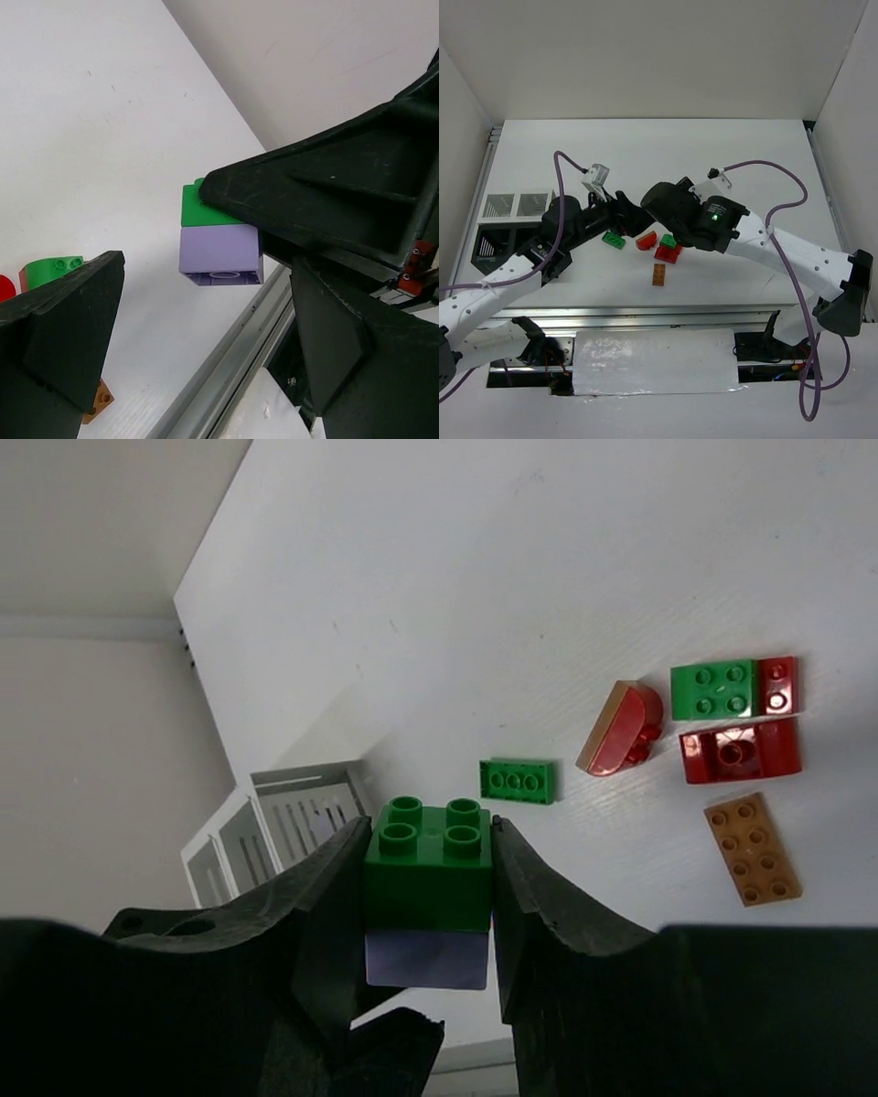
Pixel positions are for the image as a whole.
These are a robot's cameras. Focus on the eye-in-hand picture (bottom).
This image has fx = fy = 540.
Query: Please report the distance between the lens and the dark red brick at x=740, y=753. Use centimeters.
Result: I'd say 31.0 cm.
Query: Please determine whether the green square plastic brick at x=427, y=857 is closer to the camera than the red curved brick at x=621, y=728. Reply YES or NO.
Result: YES
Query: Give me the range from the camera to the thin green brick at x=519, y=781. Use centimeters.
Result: Looks like 41.8 cm.
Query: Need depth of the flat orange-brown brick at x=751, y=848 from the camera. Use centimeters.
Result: About 31.8 cm from the camera.
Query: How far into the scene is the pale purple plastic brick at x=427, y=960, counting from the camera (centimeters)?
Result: The camera is 13.8 cm from the pale purple plastic brick at x=427, y=960.
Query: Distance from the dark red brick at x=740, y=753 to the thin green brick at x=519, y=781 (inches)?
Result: Looks like 6.3 in.
